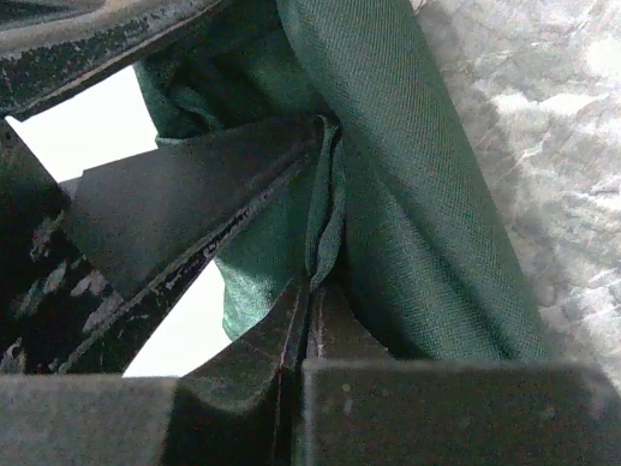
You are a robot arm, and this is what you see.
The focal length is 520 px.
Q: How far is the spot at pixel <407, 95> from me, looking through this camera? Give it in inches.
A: 4 in
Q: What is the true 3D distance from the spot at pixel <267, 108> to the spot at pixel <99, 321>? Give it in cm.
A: 7 cm
